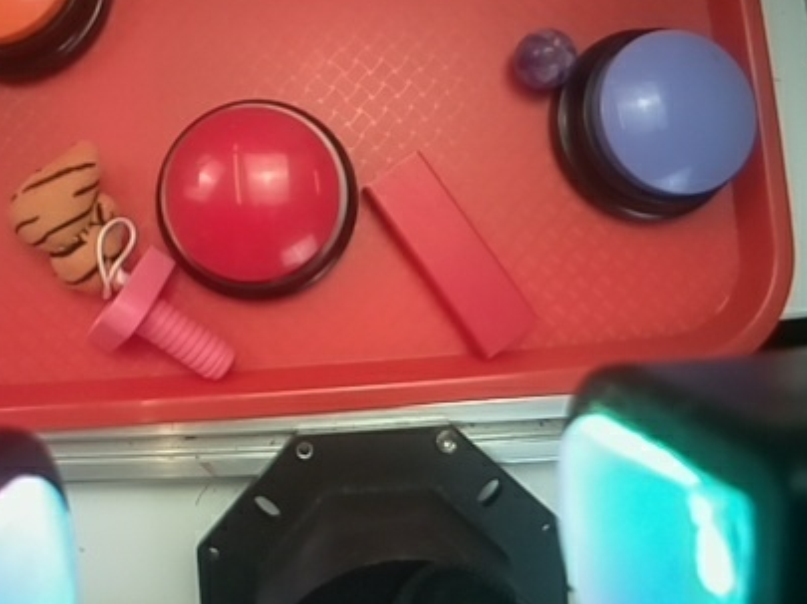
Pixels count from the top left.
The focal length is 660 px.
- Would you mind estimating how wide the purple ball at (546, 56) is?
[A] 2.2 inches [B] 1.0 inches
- B
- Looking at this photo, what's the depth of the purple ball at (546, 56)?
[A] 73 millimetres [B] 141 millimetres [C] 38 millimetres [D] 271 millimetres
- D
